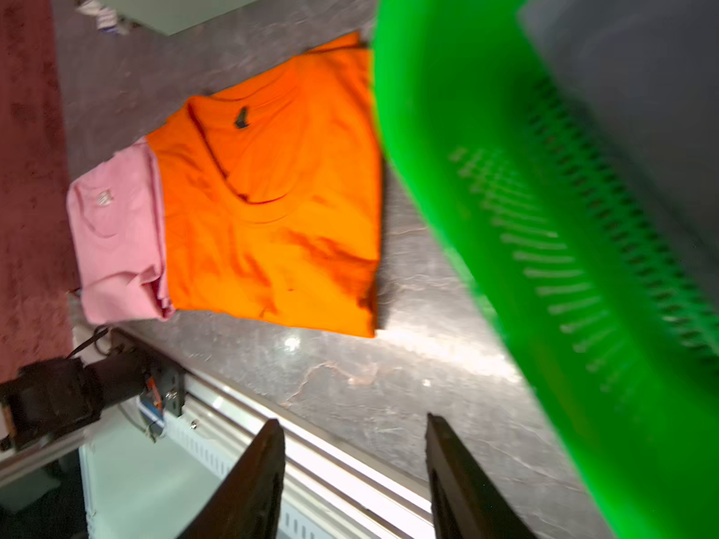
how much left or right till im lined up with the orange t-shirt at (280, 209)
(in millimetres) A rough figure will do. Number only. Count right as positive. -64
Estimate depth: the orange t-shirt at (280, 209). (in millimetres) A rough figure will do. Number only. 266
